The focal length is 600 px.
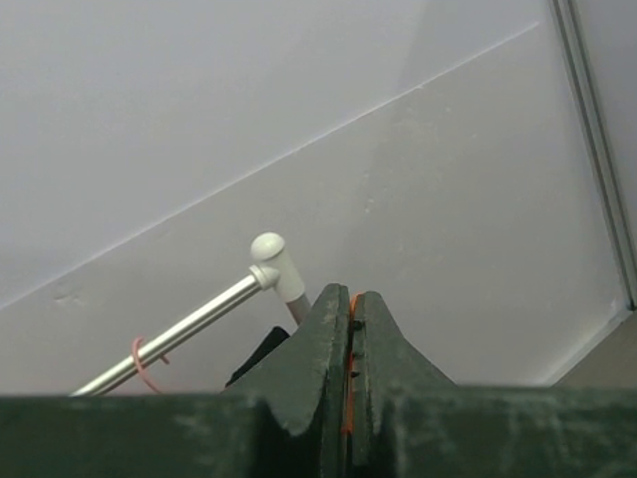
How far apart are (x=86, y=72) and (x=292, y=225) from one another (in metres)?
0.299

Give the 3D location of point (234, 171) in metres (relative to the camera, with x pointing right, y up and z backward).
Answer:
(-0.100, 0.081, -0.731)

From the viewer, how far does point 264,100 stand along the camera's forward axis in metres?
0.733

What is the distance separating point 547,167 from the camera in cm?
97.6

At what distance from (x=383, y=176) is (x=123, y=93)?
355 millimetres

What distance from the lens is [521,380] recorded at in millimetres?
1030

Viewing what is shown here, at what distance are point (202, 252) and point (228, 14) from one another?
0.280 metres

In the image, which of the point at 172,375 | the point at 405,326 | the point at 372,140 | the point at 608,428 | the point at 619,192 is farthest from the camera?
the point at 619,192

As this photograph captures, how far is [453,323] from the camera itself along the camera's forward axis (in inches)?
36.93

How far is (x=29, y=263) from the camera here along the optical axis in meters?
0.648

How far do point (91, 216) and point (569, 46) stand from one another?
76.9 cm

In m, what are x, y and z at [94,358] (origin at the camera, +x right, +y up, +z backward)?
(-0.252, -0.135, -0.695)

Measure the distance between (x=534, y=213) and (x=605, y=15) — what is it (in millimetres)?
326

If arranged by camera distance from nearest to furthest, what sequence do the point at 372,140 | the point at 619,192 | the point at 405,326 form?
the point at 372,140 < the point at 405,326 < the point at 619,192

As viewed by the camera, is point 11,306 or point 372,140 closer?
point 11,306

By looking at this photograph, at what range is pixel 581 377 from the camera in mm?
1015

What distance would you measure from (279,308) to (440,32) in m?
0.446

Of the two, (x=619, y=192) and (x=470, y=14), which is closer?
(x=470, y=14)

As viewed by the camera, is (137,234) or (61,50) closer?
(61,50)

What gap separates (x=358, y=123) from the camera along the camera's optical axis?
797 millimetres

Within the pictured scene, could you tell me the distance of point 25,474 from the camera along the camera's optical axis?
3.3 centimetres

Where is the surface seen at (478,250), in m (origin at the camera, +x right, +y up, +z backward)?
(0.256, -0.018, -0.936)

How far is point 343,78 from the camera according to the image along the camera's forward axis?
2.541ft
